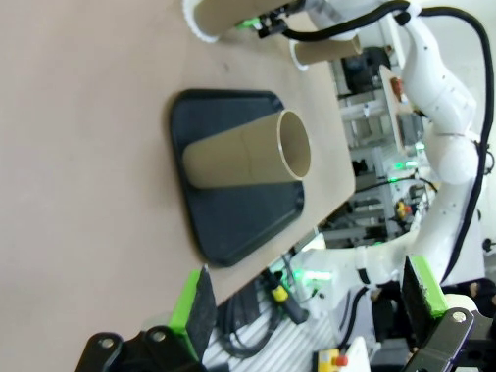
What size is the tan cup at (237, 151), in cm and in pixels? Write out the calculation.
Real size ~ 16.7 cm
Endpoints: (182, 159), (308, 143)
Size in pixels = sqrt((308 - 182)**2 + (159 - 143)**2) = 127 px
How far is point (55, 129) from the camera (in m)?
0.312
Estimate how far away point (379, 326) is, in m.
2.610
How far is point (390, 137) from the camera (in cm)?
255.8
